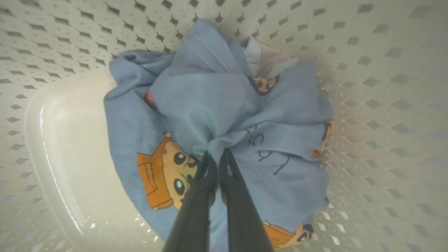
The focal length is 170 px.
Question: Between point <54, 97> and point <317, 243>, which is further from where the shot was taken?
Answer: point <317, 243>

Question: Compare the depth of point <97, 106> and point <98, 235>. Which is farther?
Answer: point <98, 235>

Question: Please determine how far apart point <54, 148> and point <75, 181> are.
Answer: 3.8 cm

Question: distance from camera to point <75, 181>?
Answer: 16.8 cm

Question: How far does the camera sit from point <54, 148>?
Answer: 15.8 cm

Question: Judge whether point <83, 244> lies more than 43 cm away from the camera.
Answer: no

